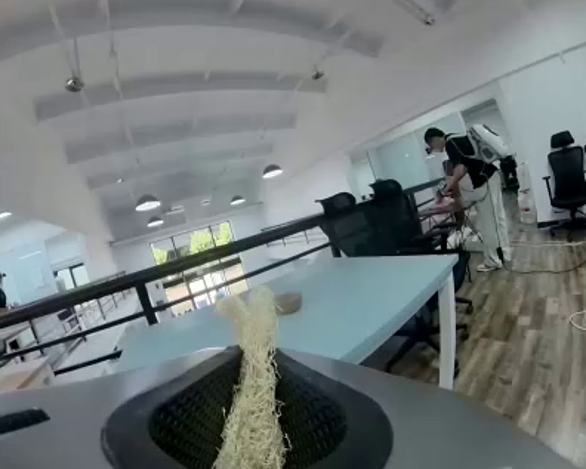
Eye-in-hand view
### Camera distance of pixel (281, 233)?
about 1.53 m

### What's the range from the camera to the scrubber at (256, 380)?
about 0.09 m

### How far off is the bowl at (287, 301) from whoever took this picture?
about 0.73 m

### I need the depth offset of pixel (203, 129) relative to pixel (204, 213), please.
about -1.41 m

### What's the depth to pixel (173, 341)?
about 0.67 m

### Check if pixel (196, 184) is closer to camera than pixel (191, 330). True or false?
false

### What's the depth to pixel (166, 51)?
about 2.30 m

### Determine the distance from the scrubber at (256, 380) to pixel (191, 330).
about 0.81 m

